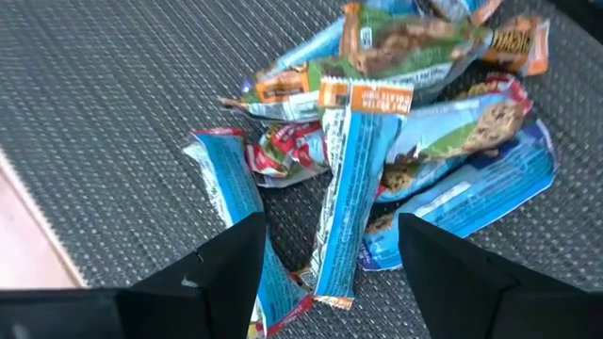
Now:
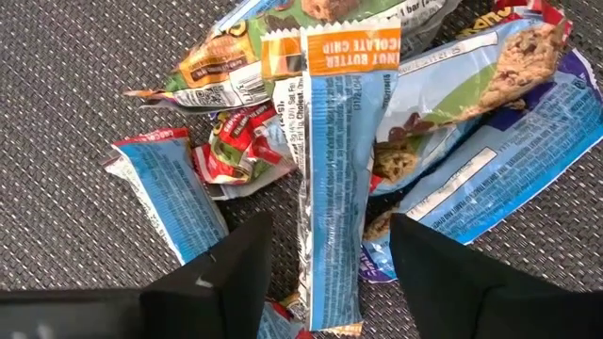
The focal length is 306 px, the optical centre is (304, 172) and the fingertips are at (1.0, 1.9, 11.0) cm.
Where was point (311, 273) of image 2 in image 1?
[326, 246]
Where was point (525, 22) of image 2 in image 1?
[500, 96]
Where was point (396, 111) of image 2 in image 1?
[402, 143]
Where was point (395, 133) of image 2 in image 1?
[399, 158]
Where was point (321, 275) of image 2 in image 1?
[332, 248]
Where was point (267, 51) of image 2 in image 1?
[323, 89]
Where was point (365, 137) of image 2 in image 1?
[378, 157]
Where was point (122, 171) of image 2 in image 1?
[194, 153]
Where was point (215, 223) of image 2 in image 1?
[257, 202]
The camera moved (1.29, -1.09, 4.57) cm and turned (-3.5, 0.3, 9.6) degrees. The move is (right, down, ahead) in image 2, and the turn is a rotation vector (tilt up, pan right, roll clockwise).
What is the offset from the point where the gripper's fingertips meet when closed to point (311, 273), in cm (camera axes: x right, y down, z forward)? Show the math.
Match in image 1: (326, 246)
Lens distortion: small
With the camera's turn undone = (326, 246) rotated by (3.5, -0.3, -9.6) degrees = (334, 222)
Parallax in y = 222 - 273 = -51 px
Pixels from centre = 222 - 172 = 50 px
Depth = (focal length * move down - pixels from centre * move ahead) / parallax = (306 * (-1.09) - 50 * 4.57) / (-51) = (-333.54 - 228.5) / (-51) = -562.04 / (-51) = 11.0 cm
Right of the camera = (x - centre x) * depth / focal length = (311 - 304) * 11.0 / 306 = 0.3 cm
Down from the camera = (y - centre y) * depth / focal length = (273 - 172) * 11.0 / 306 = 3.6 cm
From the fingertips = (right, down, depth) - fingertips = (0.3, 3.6, 11.0) - (1.0, 1.9, 11.0) = (-0.7, 1.7, 0.0) cm
Is that point where the fingertips would close? maybe
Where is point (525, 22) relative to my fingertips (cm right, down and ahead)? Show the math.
Match in image 1: (500, 96)
Lens distortion: small
With the camera's turn undone = (500, 96) rotated by (3.5, -0.3, -9.6) degrees = (485, 44)
Parallax in x = 485 - 525 = -40 px
Pixels from centre = 485 - 304 = 181 px
Depth = (focal length * move right - pixels from centre * move ahead) / parallax = (306 * 1.29 - 181 * 4.57) / (-40) = (394.74 - 827.17) / (-40) = -432.43 / (-40) = 10.8 cm
Right of the camera = (x - centre x) * depth / focal length = (525 - 304) * 10.8 / 306 = 7.8 cm
Down from the camera = (y - centre y) * depth / focal length = (22 - 172) * 10.8 / 306 = -5.3 cm
From the fingertips = (right, down, depth) - fingertips = (7.8, -5.3, 10.8) - (1.0, 1.9, 11.0) = (6.8, -7.2, -0.2) cm
Is that point where the fingertips would close? no
